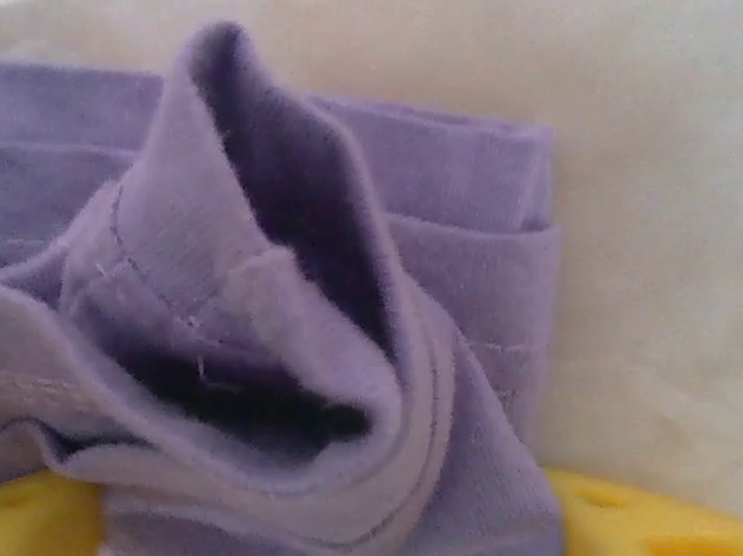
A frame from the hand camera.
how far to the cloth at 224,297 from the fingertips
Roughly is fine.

4 centimetres

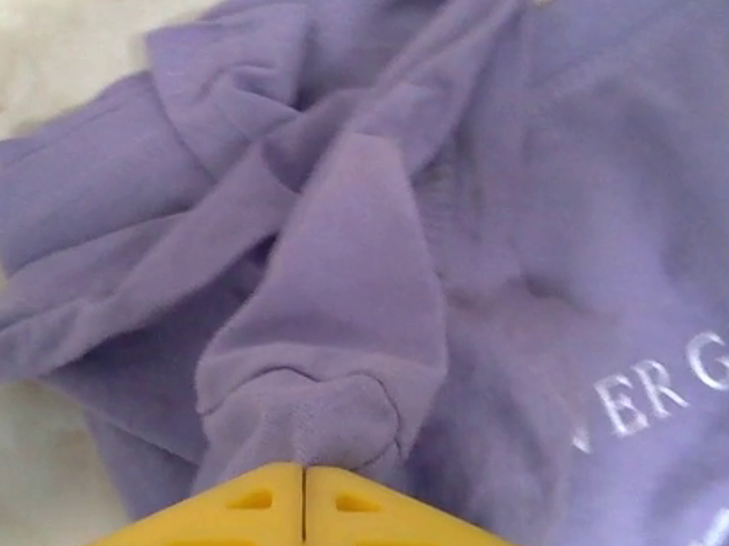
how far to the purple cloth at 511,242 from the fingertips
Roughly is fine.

9 centimetres

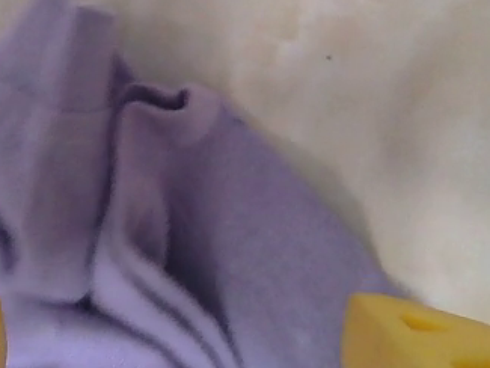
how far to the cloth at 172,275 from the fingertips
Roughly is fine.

3 centimetres

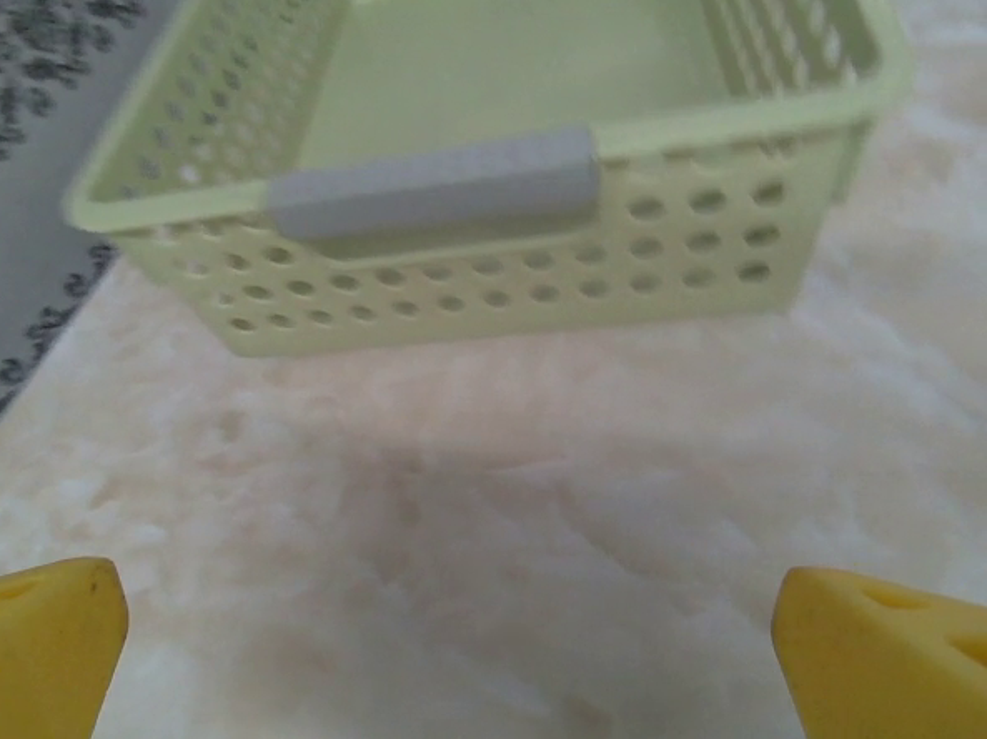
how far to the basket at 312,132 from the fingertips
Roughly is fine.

28 centimetres

